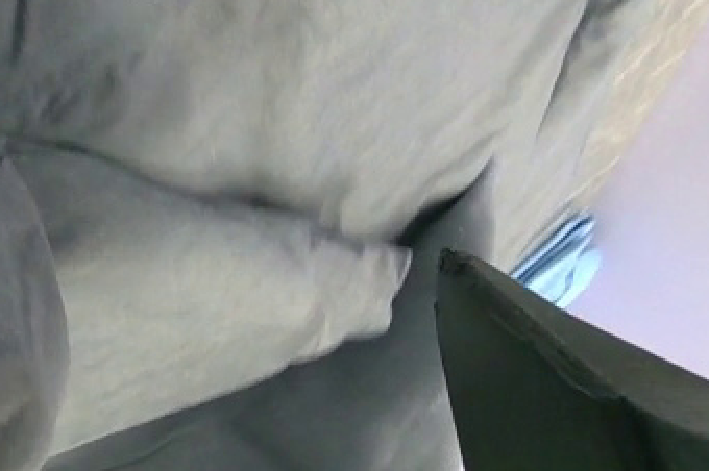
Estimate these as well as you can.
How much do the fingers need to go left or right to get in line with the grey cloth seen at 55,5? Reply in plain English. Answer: The left-right offset of the grey cloth seen at 55,5 with respect to the end effector is 2.9 cm left.
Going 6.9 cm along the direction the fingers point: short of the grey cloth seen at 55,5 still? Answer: No.
